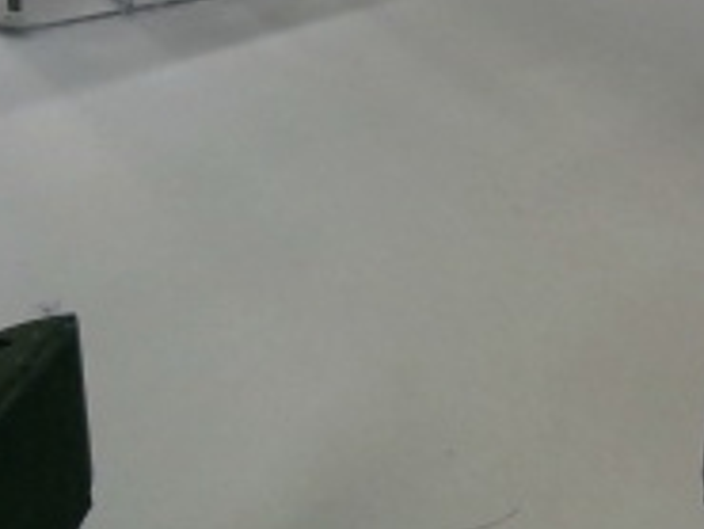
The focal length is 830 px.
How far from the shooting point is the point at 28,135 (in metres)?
0.215

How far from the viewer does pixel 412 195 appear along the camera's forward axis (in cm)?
24.1

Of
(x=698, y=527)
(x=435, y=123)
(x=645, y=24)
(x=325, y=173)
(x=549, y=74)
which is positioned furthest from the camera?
(x=645, y=24)

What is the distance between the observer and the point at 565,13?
0.354 meters

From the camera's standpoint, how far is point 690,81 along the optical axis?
341mm

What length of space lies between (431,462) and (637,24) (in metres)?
0.261

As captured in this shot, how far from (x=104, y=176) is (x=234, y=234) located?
0.121 ft

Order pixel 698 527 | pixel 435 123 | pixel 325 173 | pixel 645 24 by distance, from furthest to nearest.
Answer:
pixel 645 24 > pixel 435 123 > pixel 325 173 > pixel 698 527

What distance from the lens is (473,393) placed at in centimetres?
19.4

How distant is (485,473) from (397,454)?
0.020 metres

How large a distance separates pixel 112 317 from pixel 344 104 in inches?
4.51

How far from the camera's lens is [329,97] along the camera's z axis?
0.264 meters

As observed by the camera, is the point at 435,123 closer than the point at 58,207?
No

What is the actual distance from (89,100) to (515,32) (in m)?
0.176

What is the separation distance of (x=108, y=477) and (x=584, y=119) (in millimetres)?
212

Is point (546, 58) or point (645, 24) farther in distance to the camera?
point (645, 24)

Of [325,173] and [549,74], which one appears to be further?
[549,74]

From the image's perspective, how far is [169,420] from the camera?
0.548 ft

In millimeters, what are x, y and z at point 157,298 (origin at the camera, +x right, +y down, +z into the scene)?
(-45, 8, 189)

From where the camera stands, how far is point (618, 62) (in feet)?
1.101

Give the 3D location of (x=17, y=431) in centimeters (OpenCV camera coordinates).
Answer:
(-3.2, 1.6, 7.8)

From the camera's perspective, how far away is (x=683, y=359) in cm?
22.2

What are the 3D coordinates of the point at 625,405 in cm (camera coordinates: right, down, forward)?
(6.8, 3.5, 20.5)
